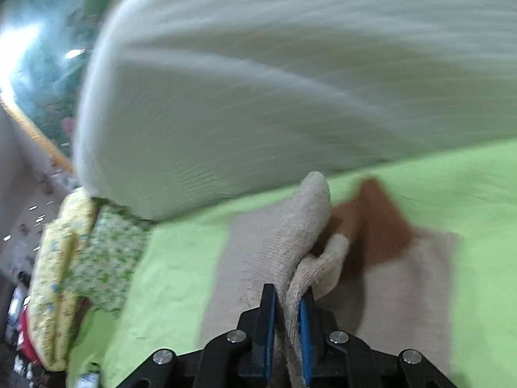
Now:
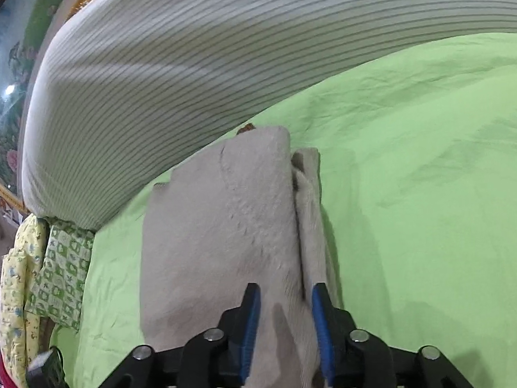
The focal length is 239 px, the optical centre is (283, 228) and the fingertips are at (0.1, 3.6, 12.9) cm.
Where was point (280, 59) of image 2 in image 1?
[423, 99]
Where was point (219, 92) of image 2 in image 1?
[339, 120]
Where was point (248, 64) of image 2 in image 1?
[380, 93]
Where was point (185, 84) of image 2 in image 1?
[294, 97]
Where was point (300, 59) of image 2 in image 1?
[450, 108]
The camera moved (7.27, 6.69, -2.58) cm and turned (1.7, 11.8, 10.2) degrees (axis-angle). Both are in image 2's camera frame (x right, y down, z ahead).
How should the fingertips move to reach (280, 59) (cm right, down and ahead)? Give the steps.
Match in image 1: (423, 99)
Lens distortion: too large to triangulate
Depth by eye ≈ 22.1 cm
Right of the camera ≈ -0.4 cm
Down from the camera ≈ -19.2 cm
Offset = (right, down, depth) - fingertips = (-0.4, -19.2, 22.1) - (0.1, 3.6, 12.9) = (-0.5, -22.8, 9.2) cm
Between the fingers? no
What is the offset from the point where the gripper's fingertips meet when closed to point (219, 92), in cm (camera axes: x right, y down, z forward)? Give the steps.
Match in image 1: (339, 120)
Lens distortion: too large to triangulate
Depth by eye ≈ 25.0 cm
Right of the camera ≈ -7.8 cm
Down from the camera ≈ -16.5 cm
Offset = (right, down, depth) - fingertips = (-7.8, -16.5, 25.0) - (0.1, 3.6, 12.9) = (-7.9, -20.1, 12.1) cm
Between the fingers? no
